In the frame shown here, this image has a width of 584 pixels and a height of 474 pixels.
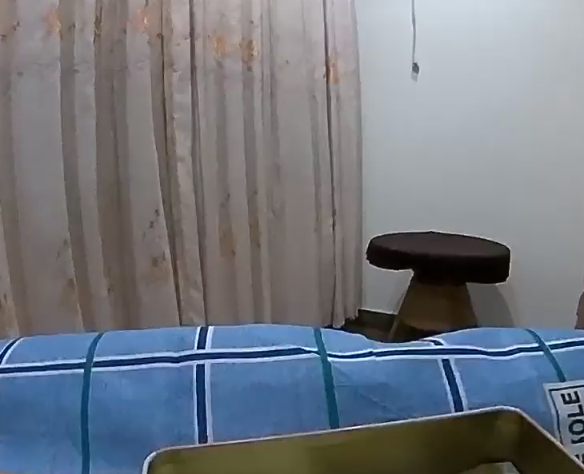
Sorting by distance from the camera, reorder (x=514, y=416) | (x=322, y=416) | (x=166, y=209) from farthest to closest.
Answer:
(x=166, y=209) > (x=322, y=416) > (x=514, y=416)

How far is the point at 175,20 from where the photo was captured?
136.3cm

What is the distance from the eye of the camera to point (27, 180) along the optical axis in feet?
3.519

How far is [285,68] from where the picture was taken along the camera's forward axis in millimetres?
1917

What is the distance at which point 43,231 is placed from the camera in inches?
43.35

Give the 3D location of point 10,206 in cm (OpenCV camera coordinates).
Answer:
(-66.3, -11.4, 104.2)

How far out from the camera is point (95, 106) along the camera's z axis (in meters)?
1.213

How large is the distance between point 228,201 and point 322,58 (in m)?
0.896

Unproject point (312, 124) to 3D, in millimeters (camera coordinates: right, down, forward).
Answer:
(81, -480, 2038)

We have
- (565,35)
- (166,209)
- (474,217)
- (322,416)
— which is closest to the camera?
(322,416)

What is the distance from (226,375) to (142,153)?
111.5cm

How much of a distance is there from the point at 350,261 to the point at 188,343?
2.079 m

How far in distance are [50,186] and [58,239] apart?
0.133 metres

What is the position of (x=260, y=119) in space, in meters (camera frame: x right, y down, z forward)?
(-0.113, -0.434, 1.760)

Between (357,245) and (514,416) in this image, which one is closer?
(514,416)

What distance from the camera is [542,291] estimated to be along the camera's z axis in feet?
7.172

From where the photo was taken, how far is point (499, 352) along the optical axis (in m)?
0.270

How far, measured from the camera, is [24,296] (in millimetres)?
1072

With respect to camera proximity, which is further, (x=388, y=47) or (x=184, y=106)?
(x=388, y=47)

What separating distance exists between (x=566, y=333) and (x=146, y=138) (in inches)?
47.27

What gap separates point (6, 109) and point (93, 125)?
0.237 metres

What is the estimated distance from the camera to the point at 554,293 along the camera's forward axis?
84.71 inches
